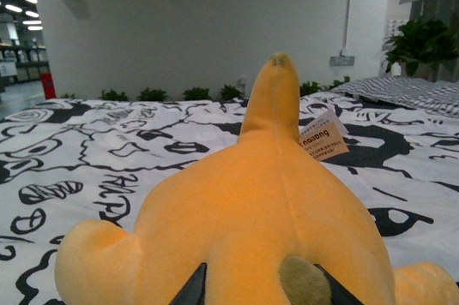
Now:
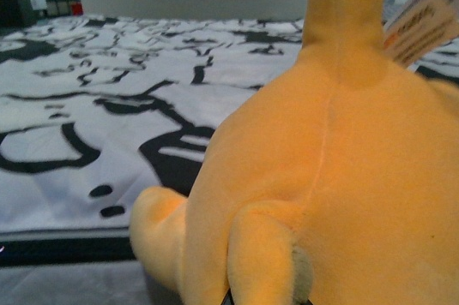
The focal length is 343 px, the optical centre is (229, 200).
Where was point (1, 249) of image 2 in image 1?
out of view
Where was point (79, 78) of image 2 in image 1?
[21, 273]
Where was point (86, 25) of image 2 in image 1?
[49, 122]
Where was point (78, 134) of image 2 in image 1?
out of view
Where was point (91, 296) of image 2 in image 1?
out of view
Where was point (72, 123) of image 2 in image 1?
out of view
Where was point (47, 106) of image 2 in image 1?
out of view
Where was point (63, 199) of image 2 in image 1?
out of view
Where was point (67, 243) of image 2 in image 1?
out of view
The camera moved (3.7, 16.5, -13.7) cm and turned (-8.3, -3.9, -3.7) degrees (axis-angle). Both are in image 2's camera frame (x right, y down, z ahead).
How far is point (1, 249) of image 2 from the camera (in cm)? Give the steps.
Match in image 1: out of view, so can't triangulate
Depth ≈ 21.3 cm
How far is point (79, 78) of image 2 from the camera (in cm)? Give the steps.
Match in image 1: (21, 273)
Lens distortion: small
Corrected for the turn = (21, 273) rotated by (8.3, 3.9, 3.7) degrees = (52, 209)
Disparity in y = 209 − 78 = 131 px
Pixels from centre = 209 − 200 = 9 px
Depth = (focal length × move down − pixels from centre × move ahead) ÷ disparity = (343 × 16.5 − 9 × (-13.7)) ÷ 131 = (5659.5 − (-123.3)) ÷ 131 = 5782.8 ÷ 131 = 44.1 cm
